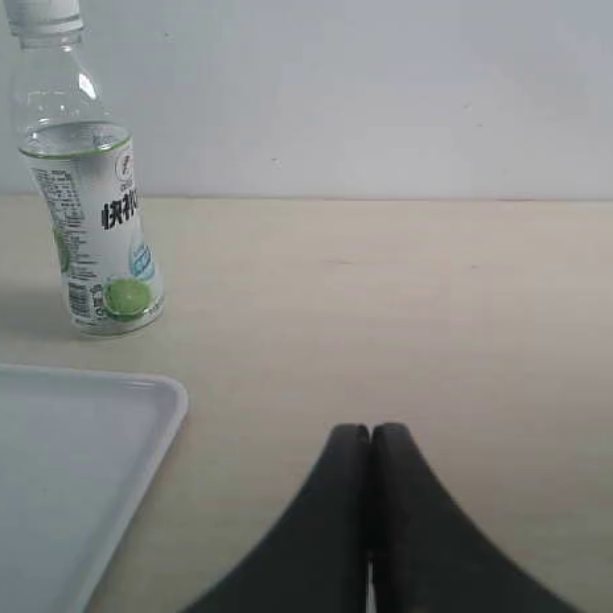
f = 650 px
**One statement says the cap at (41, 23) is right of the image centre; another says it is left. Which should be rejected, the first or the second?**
the first

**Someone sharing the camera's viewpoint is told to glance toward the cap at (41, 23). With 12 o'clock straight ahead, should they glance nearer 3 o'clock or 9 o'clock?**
9 o'clock

